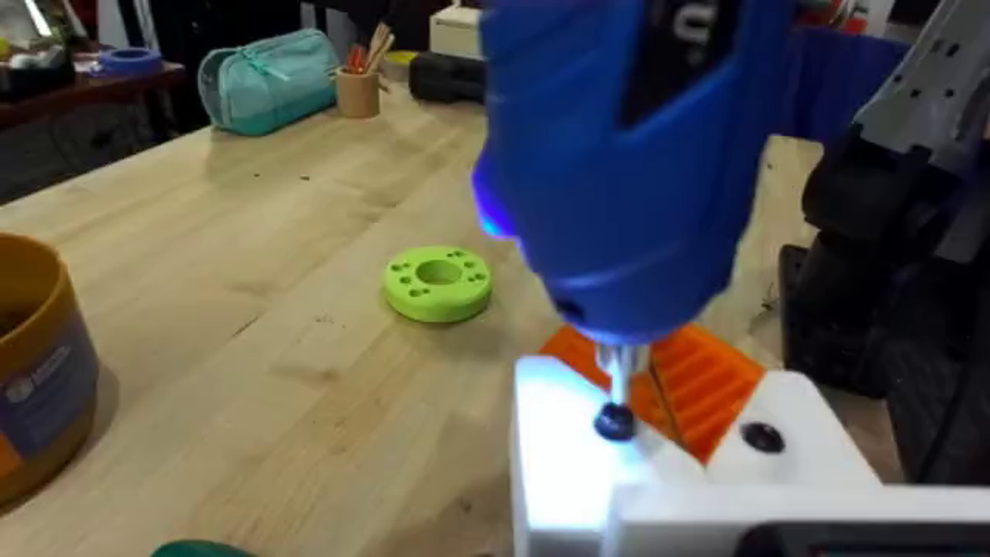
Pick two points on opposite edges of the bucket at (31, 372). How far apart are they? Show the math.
Real size ≈ 12.5 cm
Edge pixels: (50, 248), (50, 478)
Apparent size = 478 - 248 = 230 px
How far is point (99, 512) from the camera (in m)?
0.292
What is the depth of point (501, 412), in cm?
36.8
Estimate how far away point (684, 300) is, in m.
0.112
